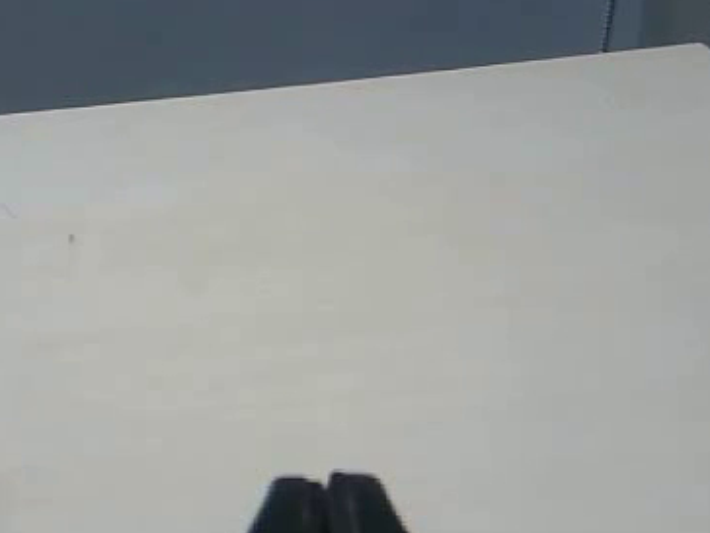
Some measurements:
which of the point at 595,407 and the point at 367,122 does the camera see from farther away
the point at 367,122
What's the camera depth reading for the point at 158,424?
approximately 400 millimeters
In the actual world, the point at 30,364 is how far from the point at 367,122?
approximately 291 millimeters
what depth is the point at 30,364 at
approximately 435 millimeters
